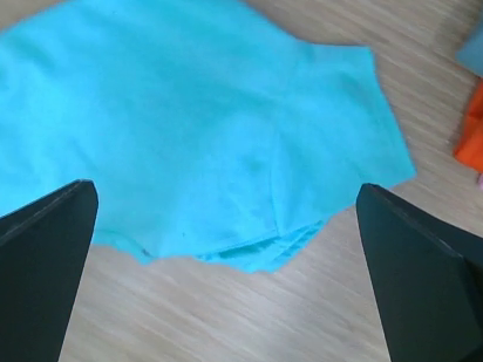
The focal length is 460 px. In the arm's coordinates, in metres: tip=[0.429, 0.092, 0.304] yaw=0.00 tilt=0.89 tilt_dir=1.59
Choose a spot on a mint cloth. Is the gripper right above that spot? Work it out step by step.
Mint cloth: pixel (223, 132)
Going straight down, the gripper lands at: (238, 160)
Gap right in the image ~ -0.014 m
Gap up in the image ~ 0.025 m
Image right, in the arm's axes = (cos(yaw), sin(yaw)) = (cos(0.00), sin(0.00)) = (1.000, 0.000)
Image up, in the arm's axes = (-sin(yaw), cos(yaw)) = (0.000, 1.000)
Move = gap right * image right + gap up * image up = -0.014 * (1.000, 0.000) + 0.025 * (0.000, 1.000) = (-0.014, 0.025) m
New position = tip + move = (0.429, 0.092) + (-0.014, 0.025) = (0.415, 0.117) m
Length of the move = sqrt((-0.014)**2 + 0.025**2) = 0.029 m
Lined up (within 0.02 m)? 0.029 >= 0.02, so no
